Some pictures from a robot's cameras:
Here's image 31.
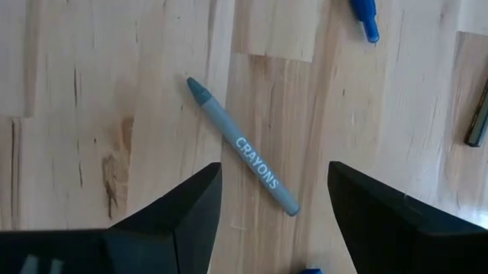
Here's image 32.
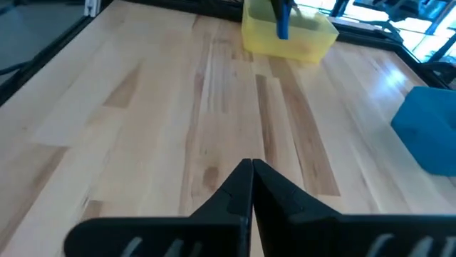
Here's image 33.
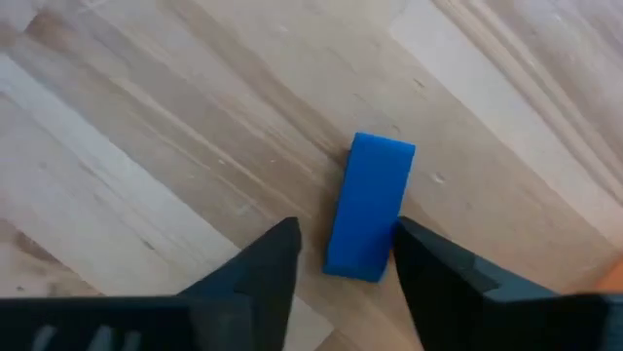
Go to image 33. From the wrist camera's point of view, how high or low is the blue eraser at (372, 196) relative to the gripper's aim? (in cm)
up by 1.6 centimeters
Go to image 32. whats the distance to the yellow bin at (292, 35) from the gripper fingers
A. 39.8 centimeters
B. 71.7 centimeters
A.
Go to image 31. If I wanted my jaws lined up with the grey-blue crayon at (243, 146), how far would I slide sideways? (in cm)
left by 1.5 centimeters
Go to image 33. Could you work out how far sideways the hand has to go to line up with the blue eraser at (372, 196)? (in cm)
right by 0.6 centimeters
